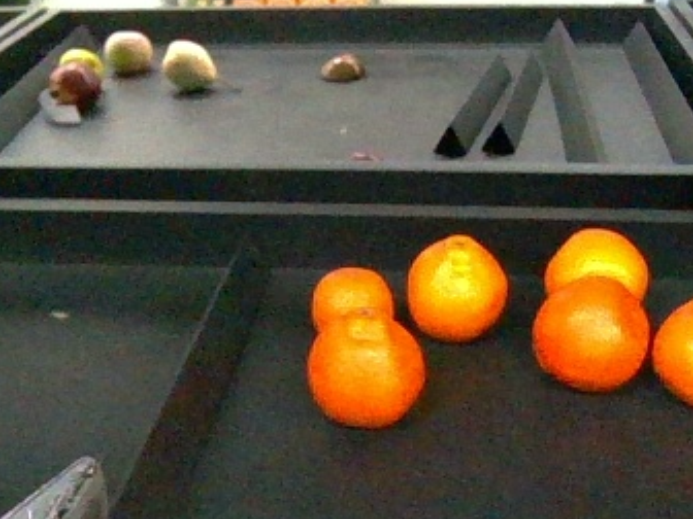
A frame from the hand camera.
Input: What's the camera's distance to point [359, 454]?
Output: Approx. 673 mm.
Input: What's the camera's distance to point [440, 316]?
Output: Approx. 758 mm.
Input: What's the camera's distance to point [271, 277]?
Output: Approx. 906 mm.
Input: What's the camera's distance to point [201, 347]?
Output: Approx. 713 mm.
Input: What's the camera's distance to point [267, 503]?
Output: Approx. 634 mm.
